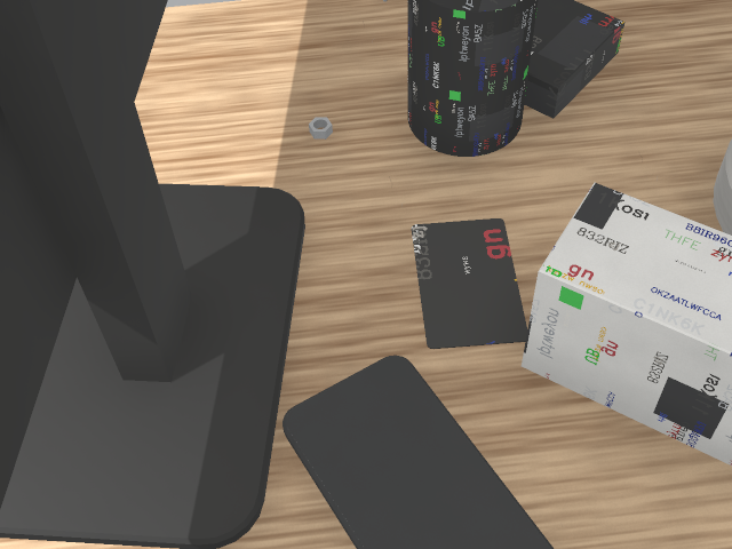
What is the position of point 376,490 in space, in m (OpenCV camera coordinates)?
(0.005, 0.100, 0.440)

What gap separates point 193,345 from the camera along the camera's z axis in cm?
49.1

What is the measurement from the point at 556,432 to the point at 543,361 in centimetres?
3.5

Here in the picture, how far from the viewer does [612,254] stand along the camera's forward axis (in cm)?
42.8

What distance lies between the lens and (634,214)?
443 mm

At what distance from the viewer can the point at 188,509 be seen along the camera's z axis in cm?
43.6

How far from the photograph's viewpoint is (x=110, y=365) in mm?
485

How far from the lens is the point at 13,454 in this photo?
35.9 centimetres

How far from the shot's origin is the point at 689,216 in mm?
547

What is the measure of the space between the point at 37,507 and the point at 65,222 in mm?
144

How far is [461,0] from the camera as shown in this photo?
1.610 feet

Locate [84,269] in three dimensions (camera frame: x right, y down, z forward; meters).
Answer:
(-0.121, -0.002, 0.407)

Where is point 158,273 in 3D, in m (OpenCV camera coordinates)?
(-0.098, 0.000, 0.448)

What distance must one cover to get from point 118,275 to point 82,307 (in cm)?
11.1

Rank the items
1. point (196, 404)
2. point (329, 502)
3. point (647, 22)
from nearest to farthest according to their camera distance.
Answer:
point (329, 502), point (196, 404), point (647, 22)

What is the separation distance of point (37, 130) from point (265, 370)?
184 millimetres

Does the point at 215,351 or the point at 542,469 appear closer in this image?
the point at 542,469

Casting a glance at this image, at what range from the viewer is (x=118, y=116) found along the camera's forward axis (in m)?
0.383

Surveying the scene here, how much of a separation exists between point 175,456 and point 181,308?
3.14 inches

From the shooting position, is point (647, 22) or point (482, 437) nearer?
point (482, 437)

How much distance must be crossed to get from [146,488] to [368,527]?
0.105m

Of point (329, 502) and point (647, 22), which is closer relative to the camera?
point (329, 502)

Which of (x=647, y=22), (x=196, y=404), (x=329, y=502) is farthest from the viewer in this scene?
(x=647, y=22)
